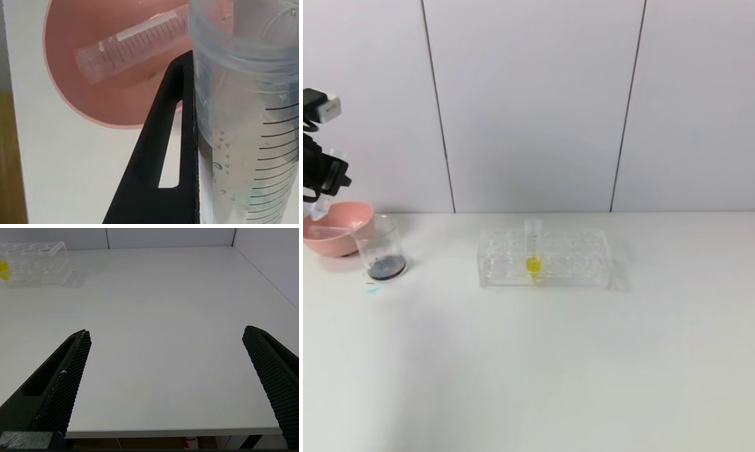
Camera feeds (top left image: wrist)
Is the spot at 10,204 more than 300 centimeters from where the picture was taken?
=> no
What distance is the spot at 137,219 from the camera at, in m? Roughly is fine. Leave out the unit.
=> 0.07
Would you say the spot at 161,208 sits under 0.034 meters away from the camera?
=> no
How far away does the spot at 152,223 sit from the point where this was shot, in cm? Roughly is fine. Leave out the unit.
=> 7
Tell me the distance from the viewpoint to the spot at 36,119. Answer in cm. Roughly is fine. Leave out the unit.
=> 43
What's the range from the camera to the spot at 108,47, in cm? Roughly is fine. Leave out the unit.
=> 32
